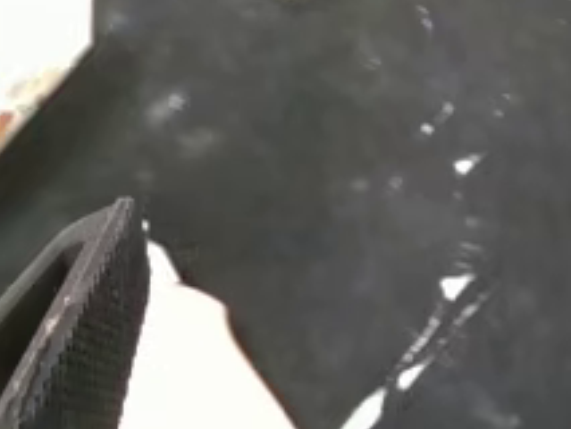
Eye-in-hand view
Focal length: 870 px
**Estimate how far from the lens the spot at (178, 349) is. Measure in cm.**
24.0

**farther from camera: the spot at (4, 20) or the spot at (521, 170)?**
spot at (521, 170)

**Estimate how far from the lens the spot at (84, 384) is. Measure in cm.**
10.1

